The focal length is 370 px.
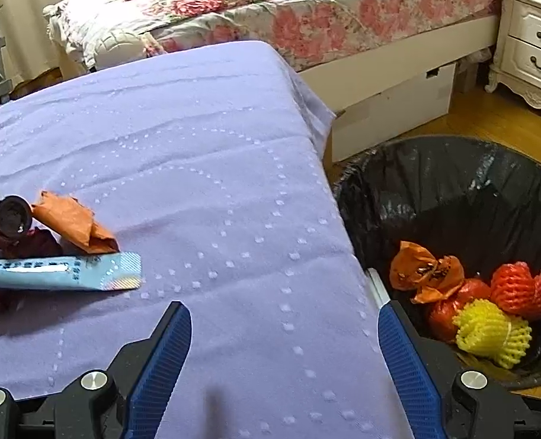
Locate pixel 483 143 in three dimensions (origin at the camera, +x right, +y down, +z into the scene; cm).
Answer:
(22.2, -8.0, 33.1)

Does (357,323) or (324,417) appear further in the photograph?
(357,323)

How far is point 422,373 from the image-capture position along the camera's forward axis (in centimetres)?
7.7

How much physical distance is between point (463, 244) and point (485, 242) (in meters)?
0.03

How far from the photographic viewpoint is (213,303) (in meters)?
0.15

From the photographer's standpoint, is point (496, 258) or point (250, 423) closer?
point (250, 423)

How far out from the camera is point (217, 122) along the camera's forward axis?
0.26m

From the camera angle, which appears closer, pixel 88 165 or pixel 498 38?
pixel 88 165

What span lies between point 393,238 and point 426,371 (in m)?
0.28

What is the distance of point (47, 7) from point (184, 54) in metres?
2.04

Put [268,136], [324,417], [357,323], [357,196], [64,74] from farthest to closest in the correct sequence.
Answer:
1. [64,74]
2. [357,196]
3. [268,136]
4. [357,323]
5. [324,417]

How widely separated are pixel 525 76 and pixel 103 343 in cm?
180.2

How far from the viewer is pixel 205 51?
386 millimetres

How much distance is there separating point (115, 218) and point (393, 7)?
990 millimetres

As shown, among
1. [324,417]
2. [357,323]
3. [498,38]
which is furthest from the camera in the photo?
[498,38]

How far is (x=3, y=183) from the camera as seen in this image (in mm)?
251

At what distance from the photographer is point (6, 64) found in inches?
80.10

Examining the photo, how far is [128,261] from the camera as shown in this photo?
0.576ft

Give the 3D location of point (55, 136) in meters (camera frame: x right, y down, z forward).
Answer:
(-0.199, -0.075, 0.290)

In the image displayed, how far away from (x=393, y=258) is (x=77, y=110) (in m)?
0.35

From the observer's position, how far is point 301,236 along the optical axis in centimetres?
17.3

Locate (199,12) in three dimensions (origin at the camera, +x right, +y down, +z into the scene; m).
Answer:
(-0.140, -0.395, 0.611)

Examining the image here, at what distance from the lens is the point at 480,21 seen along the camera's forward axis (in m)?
1.17
